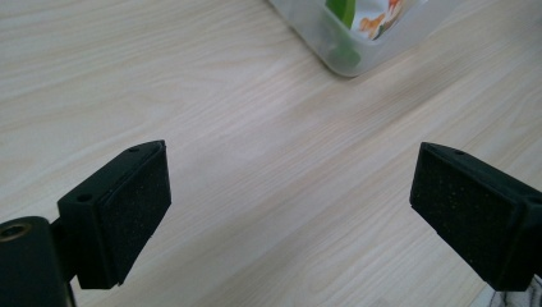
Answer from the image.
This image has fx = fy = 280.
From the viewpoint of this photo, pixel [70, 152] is 18.4 cm away.
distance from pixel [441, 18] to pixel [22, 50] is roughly 37.8 cm
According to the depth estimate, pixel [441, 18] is 28.4 cm from the camera.
